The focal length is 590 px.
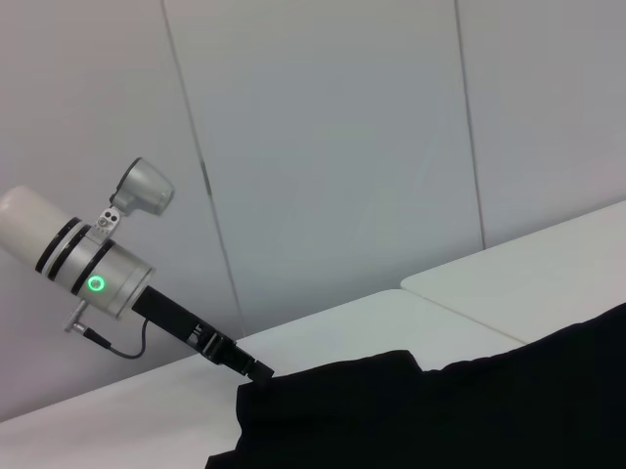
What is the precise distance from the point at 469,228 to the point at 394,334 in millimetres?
293

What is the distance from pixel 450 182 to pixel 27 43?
0.567m

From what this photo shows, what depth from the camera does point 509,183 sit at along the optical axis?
2.956ft

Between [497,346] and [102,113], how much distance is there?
0.507 metres

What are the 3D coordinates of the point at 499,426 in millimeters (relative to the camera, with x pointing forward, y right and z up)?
(461, 139, -147)

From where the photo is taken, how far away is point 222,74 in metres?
0.724

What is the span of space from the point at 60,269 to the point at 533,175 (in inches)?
27.91

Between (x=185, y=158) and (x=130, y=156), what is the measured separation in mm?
64

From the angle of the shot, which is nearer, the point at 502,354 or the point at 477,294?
the point at 502,354

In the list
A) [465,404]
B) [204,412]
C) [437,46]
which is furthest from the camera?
[437,46]

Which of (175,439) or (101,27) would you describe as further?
(101,27)

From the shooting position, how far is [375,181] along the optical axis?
825 mm

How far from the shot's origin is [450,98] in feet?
2.741

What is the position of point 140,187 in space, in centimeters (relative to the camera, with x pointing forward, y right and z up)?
(48.7, -14.6, 4.1)

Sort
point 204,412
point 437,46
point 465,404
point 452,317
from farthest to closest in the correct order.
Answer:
point 437,46
point 452,317
point 204,412
point 465,404

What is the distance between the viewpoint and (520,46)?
85.4 cm

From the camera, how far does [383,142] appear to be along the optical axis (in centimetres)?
81.6

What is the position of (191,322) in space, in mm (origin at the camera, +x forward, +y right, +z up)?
(496, -106, -72)

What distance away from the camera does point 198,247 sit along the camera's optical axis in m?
0.762

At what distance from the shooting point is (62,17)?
65.2 centimetres

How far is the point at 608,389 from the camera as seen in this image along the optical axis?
48.3 centimetres

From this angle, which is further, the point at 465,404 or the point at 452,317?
the point at 452,317

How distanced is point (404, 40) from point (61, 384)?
61.8 cm
